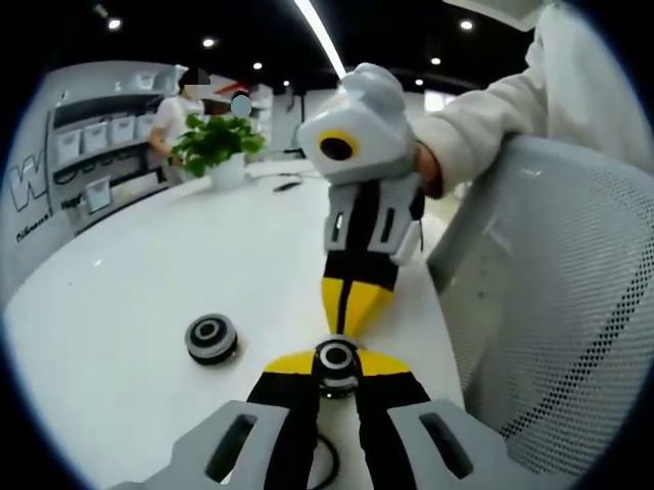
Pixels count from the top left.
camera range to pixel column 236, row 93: 267.8 cm.
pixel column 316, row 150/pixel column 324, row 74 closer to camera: Pixel column 316, row 150.
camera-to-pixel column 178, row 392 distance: 9.8 cm.
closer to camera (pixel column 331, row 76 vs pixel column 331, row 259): Pixel column 331, row 259.
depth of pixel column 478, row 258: 20.1 cm.
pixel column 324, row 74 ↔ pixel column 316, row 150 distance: 537.4 cm.
